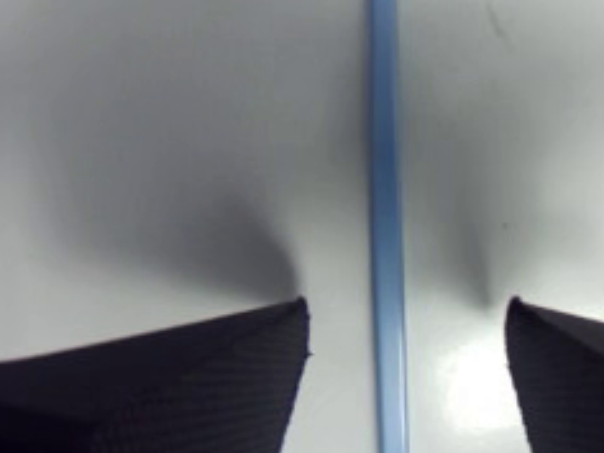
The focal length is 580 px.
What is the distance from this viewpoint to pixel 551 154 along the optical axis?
114 mm

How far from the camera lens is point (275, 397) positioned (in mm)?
115

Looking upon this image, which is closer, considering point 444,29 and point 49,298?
point 444,29

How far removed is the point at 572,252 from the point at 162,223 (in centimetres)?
9.1

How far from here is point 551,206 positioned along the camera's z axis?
11.6 cm

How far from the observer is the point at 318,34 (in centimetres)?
11.6

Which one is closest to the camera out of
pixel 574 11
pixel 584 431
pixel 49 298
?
pixel 584 431

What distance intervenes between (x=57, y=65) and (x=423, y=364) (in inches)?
4.29

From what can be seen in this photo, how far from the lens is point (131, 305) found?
13.4 cm

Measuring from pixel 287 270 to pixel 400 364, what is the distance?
3.3 centimetres

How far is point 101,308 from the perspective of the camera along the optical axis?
0.136 metres

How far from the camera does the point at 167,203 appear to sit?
0.128m

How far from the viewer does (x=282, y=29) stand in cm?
11.7

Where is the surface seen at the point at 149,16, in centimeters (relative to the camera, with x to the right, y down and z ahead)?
(-3.5, -4.5, 12.0)

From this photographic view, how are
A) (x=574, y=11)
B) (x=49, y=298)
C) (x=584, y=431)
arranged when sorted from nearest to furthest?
1. (x=584, y=431)
2. (x=574, y=11)
3. (x=49, y=298)

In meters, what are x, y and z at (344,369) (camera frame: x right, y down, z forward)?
(0.009, 0.033, 0.130)

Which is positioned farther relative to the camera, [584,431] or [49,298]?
[49,298]

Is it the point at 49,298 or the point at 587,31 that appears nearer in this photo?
the point at 587,31

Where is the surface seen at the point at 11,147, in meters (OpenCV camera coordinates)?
(-0.073, -0.017, 0.132)

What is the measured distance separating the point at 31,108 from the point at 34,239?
0.103ft

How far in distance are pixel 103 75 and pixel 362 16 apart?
0.196 ft

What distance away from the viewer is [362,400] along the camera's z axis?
13.1 centimetres
